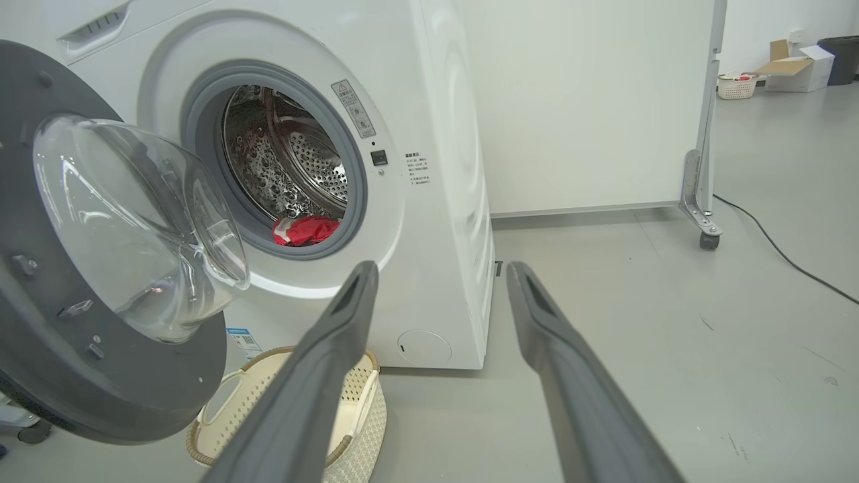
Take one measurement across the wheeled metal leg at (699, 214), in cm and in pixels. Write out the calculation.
Real size ≈ 23.8 cm
Opposite edges: (685, 163), (709, 249)
Size in the image = √((709 - 685)² + (249 - 163)²) = 89 px
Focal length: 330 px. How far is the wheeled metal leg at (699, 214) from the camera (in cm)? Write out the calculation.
Distance from the camera = focal length · real size / size in the image = 330 · 23.8 / 89 = 88.2 cm
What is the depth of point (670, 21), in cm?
70.8
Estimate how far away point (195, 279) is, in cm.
34.9
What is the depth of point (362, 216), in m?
0.511
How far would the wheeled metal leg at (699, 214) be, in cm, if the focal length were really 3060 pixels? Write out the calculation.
Distance from the camera = focal length · real size / size in the image = 3060 · 23.8 / 89 = 818.3 cm
